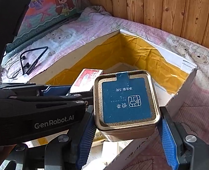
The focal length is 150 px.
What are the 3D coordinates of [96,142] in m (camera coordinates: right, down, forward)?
(-0.018, 0.113, 0.285)

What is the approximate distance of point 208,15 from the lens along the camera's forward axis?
1.233ft

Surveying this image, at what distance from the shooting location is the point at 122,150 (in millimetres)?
163

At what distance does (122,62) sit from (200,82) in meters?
0.235

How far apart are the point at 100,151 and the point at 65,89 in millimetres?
164

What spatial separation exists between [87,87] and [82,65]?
7.41 inches

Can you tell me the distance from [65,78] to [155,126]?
28.1 cm

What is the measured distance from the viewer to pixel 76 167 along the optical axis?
71 mm

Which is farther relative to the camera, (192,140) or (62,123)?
(62,123)

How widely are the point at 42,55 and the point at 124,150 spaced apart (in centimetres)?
50.4

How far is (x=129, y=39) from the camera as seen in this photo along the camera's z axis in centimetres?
36.4

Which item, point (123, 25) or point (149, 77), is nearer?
point (149, 77)

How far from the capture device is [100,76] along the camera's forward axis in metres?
0.124

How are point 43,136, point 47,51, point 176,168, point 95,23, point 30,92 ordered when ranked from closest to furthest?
point 176,168 → point 43,136 → point 30,92 → point 47,51 → point 95,23

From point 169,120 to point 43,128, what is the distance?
84 millimetres

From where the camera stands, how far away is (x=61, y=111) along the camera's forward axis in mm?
100

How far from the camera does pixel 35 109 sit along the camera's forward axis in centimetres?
8.8

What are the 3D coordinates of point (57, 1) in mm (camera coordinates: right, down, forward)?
(-266, -433, 694)

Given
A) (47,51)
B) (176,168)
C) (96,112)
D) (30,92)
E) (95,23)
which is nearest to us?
(176,168)

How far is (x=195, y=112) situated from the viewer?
0.307 meters

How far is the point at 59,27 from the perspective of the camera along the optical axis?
0.686 meters

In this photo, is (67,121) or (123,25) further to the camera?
(123,25)

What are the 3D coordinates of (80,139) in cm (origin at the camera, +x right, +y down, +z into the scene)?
(-1.4, 3.2, 8.4)
